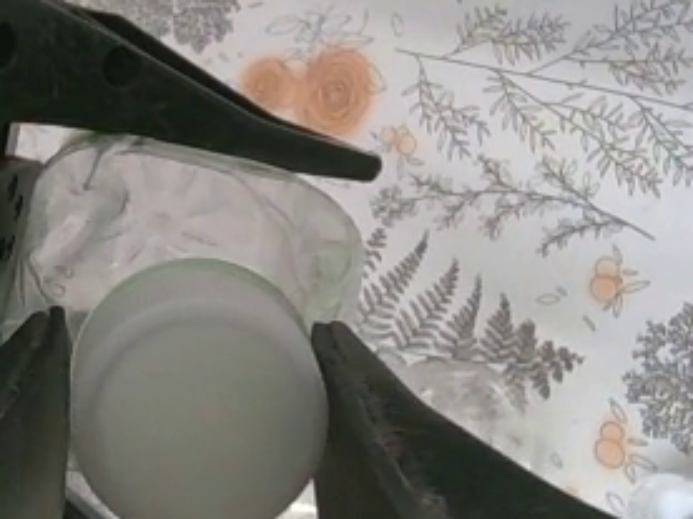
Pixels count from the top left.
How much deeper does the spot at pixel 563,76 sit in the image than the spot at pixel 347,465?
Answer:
Just about 290mm.
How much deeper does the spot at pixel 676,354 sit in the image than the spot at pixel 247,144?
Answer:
Just about 168mm.
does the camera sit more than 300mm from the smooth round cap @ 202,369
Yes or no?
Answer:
no
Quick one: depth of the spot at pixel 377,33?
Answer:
It's about 447mm away.
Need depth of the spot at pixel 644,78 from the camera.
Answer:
378mm from the camera.
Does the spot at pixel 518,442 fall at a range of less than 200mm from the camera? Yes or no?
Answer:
no
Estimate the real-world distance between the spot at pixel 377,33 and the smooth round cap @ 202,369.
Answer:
341mm or so.
